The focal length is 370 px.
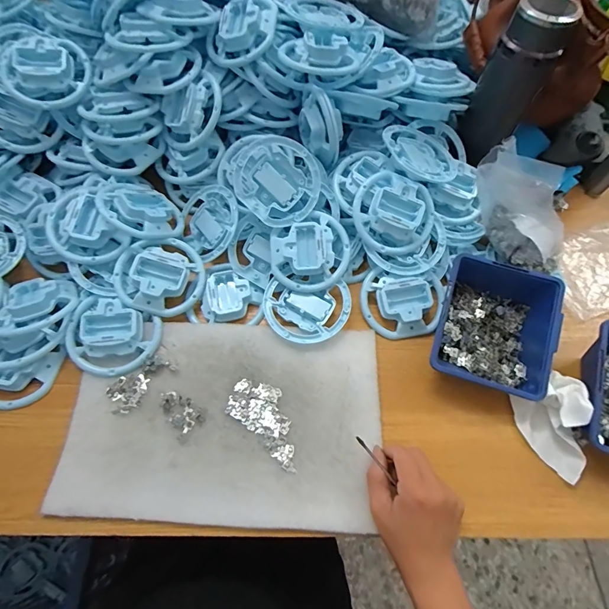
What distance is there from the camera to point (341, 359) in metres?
0.431

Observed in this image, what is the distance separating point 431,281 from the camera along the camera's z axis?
1.524 ft

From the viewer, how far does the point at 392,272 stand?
457 millimetres

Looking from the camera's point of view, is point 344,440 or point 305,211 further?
point 305,211

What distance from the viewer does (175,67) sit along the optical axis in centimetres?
47.4

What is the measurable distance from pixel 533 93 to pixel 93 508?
2.189ft

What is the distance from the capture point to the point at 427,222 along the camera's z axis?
1.537 feet

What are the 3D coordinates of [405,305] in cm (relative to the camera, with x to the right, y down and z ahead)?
(12.2, 0.1, 44.6)

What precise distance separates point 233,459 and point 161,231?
286 mm

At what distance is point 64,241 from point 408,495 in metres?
0.465

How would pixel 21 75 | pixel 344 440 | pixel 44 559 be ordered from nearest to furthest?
1. pixel 344 440
2. pixel 21 75
3. pixel 44 559

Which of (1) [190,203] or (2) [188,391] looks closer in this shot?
(2) [188,391]

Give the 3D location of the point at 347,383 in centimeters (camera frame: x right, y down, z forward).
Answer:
(4.9, 9.0, 41.9)

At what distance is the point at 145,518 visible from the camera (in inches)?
14.11

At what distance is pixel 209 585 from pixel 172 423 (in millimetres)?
200

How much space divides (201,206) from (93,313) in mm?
193

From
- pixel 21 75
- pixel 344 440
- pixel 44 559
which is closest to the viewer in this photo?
pixel 344 440

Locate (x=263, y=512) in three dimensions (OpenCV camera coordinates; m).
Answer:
(-0.040, 0.204, 0.361)

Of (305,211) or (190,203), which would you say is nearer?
(305,211)

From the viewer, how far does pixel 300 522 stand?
1.175 ft

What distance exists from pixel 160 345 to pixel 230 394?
104 millimetres

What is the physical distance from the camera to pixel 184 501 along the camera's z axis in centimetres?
36.3

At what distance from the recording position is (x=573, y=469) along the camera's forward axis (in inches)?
14.91
